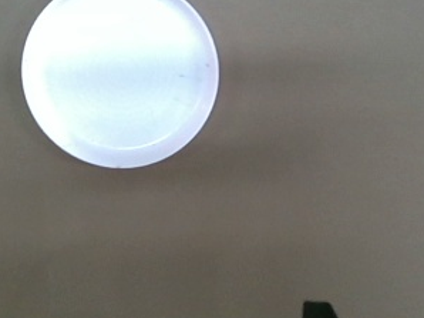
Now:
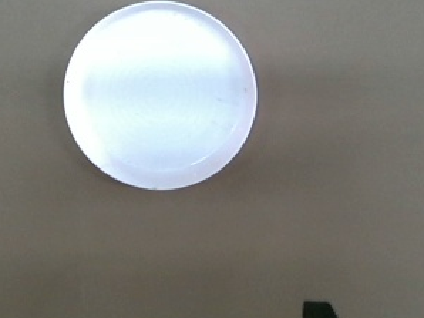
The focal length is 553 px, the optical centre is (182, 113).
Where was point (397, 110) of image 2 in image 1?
[360, 83]
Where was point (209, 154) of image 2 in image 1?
[173, 131]
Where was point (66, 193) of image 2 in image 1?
[28, 174]
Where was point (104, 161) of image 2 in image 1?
[66, 141]
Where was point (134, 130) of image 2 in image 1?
[96, 108]
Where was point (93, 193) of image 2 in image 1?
[56, 173]
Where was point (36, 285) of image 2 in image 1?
[2, 269]
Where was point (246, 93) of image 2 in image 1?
[208, 68]
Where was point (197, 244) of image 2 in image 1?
[163, 222]
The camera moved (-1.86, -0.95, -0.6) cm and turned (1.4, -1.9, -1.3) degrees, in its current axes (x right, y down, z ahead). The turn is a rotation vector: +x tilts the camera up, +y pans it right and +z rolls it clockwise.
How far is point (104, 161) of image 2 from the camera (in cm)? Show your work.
Match in image 1: (66, 141)
Lens distortion: small
Corrected for the turn = (66, 141) rotated by (-1.4, 1.9, 1.3) degrees = (84, 152)
Disparity in x = 84 - 104 = -20 px
Pixels from centre = 84 - 182 = -98 px
Depth = (focal length * move right - pixels from centre * move ahead) / disparity = (553 * (-1.86) - (-98) * (-0.6)) / (-20) = (-1028.58 - 58.8) / (-20) = -1087.38 / (-20) = 54.4 cm
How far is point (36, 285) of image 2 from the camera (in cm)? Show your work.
Match in image 1: (2, 269)
Lens distortion: small
Corrected for the turn = (2, 269) rotated by (-1.4, 1.9, 1.3) degrees = (17, 278)
Disparity in x = 17 - 36 = -19 px
Pixels from centre = 17 - 182 = -165 px
Depth = (focal length * move right - pixels from centre * move ahead) / disparity = (553 * (-1.86) - (-165) * (-0.6)) / (-19) = (-1028.58 - 99) / (-19) = -1127.58 / (-19) = 59.3 cm
